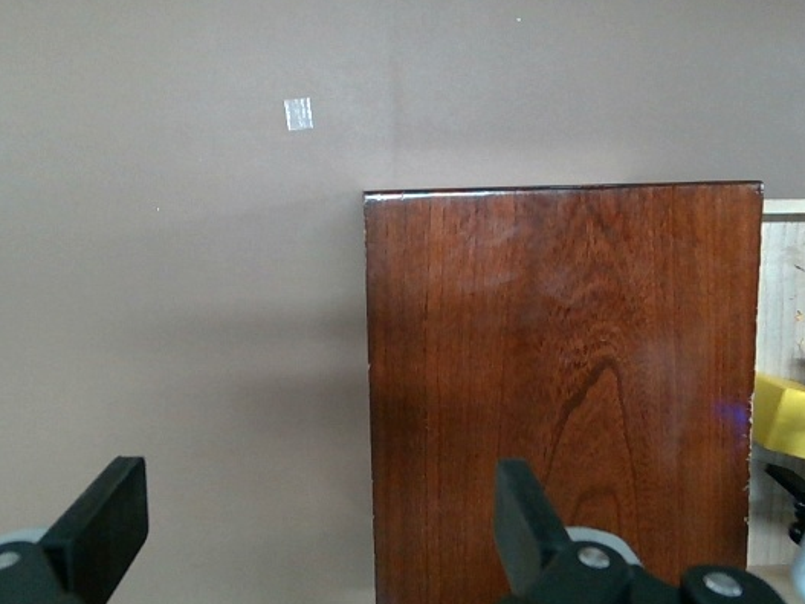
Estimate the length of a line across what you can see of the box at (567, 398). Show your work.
Physical size ≈ 25.2 cm
Edge pixels: (370, 404), (751, 393)
Size in pixels = √((751 - 370)² + (404 - 393)²) = 381 px
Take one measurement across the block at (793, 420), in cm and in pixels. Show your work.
Physical size ≈ 5.5 cm
Edge pixels: (784, 454), (803, 384)
Size in pixels = √((803 - 784)² + (454 - 384)²) = 73 px
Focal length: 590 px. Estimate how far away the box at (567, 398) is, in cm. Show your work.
Depth = focal length · physical size / size in pixels = 590 · 25.2 / 381 = 39.0 cm
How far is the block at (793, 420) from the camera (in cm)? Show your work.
Depth = focal length · physical size / size in pixels = 590 · 5.5 / 73 = 44.5 cm
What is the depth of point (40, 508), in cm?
60.8
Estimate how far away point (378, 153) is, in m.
0.576
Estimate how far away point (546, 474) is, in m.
0.394
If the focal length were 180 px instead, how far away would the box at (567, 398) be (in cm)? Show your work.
Depth = focal length · physical size / size in pixels = 180 · 25.2 / 381 = 11.9 cm
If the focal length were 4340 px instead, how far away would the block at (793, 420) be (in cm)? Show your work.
Depth = focal length · physical size / size in pixels = 4340 · 5.5 / 73 = 327.0 cm
